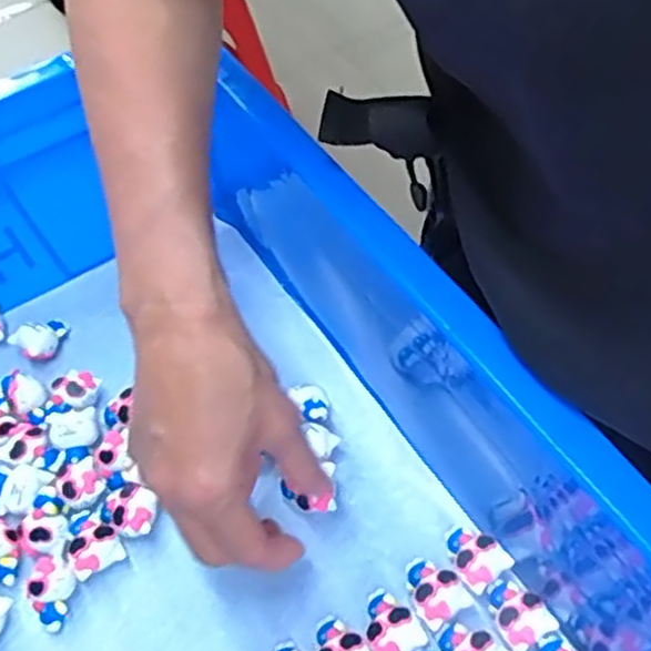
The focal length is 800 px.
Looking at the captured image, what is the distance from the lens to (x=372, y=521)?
0.43m

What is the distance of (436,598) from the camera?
1.247 feet

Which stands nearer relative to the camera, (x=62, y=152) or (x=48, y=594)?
(x=48, y=594)

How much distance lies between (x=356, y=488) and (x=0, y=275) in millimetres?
269

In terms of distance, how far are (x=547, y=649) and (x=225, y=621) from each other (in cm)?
15.7

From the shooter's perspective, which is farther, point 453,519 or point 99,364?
point 99,364

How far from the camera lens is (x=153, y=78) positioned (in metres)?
0.35

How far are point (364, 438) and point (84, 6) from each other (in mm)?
260

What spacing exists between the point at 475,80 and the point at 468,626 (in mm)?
263

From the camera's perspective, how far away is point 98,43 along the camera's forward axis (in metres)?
0.35

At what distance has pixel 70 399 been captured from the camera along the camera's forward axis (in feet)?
1.57

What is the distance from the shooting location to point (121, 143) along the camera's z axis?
0.35m

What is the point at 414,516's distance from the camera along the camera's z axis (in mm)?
426

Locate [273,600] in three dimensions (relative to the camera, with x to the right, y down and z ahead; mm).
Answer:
(-26, 139, 411)

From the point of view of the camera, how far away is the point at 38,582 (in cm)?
41.3

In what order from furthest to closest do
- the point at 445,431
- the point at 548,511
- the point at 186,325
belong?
1. the point at 445,431
2. the point at 548,511
3. the point at 186,325

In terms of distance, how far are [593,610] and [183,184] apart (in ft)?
0.88

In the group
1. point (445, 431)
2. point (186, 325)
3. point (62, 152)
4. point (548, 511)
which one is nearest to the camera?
point (186, 325)

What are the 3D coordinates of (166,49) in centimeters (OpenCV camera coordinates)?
(-6.9, -12.0, 35.2)

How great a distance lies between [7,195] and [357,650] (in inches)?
12.93

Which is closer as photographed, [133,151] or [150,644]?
[133,151]

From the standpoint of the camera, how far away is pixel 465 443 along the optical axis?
430mm

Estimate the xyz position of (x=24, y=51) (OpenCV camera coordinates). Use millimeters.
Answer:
(-287, -263, 786)
